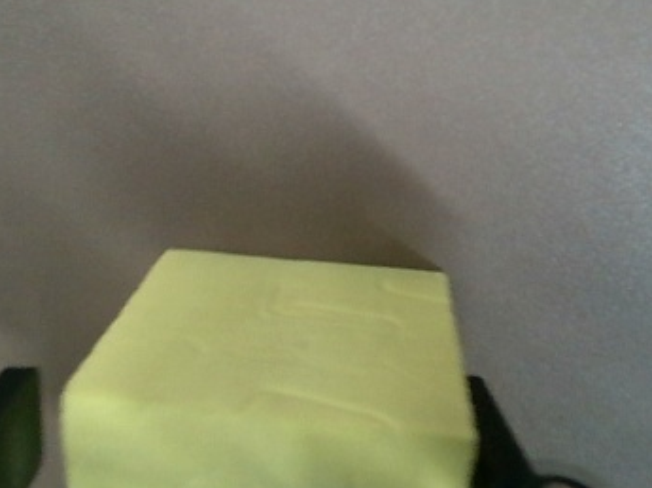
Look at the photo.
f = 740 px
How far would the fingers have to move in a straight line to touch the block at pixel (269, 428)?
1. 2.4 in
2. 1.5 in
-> 1.
